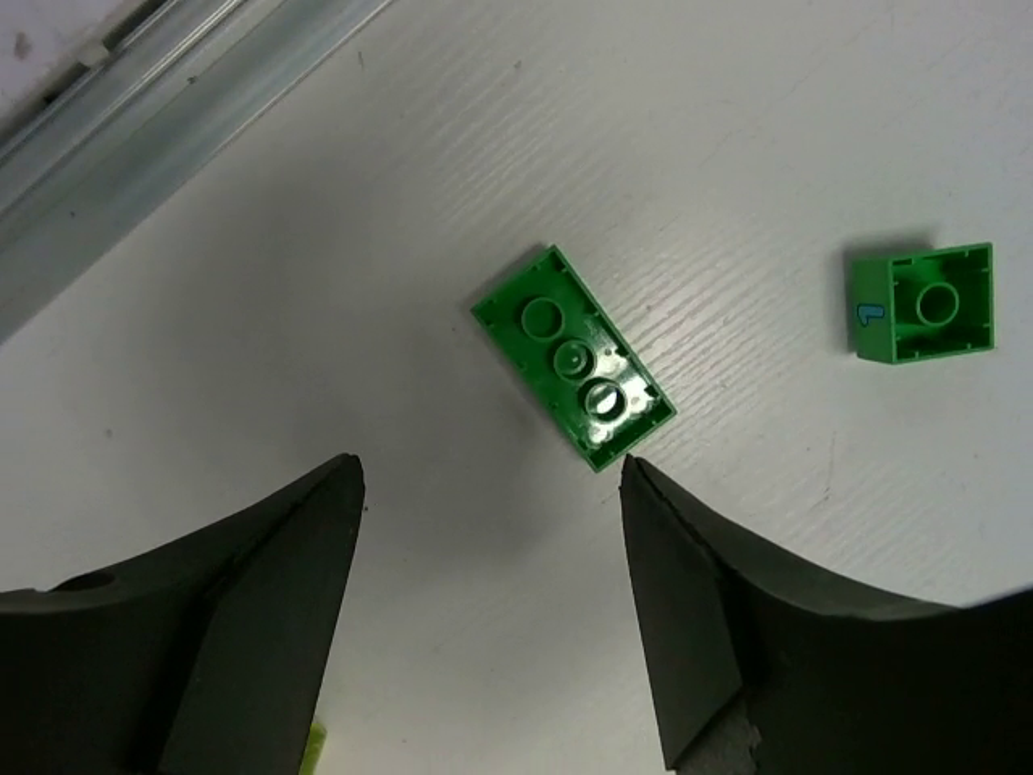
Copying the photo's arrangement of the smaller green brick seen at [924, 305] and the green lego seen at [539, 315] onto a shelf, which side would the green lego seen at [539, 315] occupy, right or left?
Left
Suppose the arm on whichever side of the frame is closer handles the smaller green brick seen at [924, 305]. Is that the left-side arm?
No
